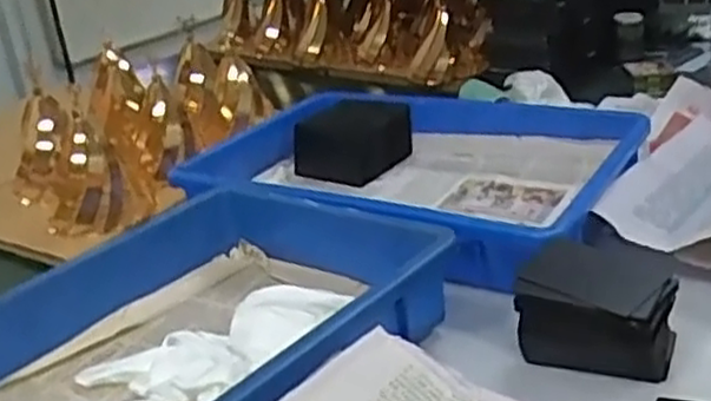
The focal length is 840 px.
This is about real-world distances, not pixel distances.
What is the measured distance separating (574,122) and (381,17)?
0.55 meters

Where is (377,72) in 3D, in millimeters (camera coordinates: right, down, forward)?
(30, -170, 1118)

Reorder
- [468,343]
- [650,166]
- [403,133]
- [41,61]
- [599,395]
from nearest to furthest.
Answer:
1. [599,395]
2. [468,343]
3. [650,166]
4. [403,133]
5. [41,61]

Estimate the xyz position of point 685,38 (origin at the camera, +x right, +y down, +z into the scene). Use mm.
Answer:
(460, -226, 1132)

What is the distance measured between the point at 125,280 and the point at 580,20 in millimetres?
624

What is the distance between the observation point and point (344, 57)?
4.043ft

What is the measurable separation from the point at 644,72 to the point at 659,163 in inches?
12.68

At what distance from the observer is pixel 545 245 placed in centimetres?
54.6

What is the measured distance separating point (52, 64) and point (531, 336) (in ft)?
5.42

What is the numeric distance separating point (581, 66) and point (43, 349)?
73.2 centimetres

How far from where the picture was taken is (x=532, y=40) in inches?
39.06

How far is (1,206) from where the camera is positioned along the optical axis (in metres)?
0.84

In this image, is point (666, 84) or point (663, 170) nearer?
point (663, 170)

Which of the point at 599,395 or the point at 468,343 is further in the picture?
the point at 468,343

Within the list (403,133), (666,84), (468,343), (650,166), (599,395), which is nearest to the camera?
(599,395)

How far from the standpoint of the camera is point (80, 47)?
7.781 feet

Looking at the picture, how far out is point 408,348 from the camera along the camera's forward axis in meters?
0.47

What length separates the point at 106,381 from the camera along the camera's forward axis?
0.57 m

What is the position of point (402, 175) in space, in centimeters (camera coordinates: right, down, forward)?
(4.6, -2.5, 81.8)

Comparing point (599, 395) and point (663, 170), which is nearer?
point (599, 395)

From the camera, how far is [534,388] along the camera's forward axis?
512mm

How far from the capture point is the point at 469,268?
1.990 ft

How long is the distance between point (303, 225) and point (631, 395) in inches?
10.41
